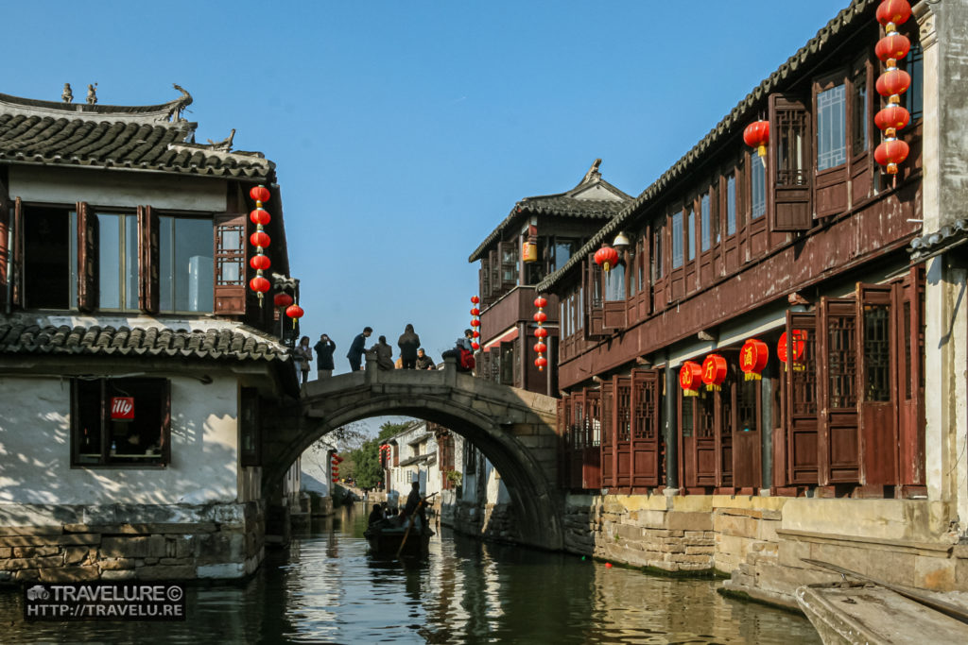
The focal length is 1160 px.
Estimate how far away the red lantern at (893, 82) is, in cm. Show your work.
Opposite edges: (876, 82), (910, 82)
Real size ~ 35.1 cm
Size in the image = 910 - 876 = 34 px
Depth = focal length * real size / size in the image = 1160 * 35.1 / 34 = 1197.5 cm
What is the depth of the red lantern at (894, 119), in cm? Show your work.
Opposite edges: (874, 118), (910, 118)
Real size ~ 36.1 cm
Size in the image = 910 - 874 = 36 px
Depth = focal length * real size / size in the image = 1160 * 36.1 / 36 = 1163.2 cm
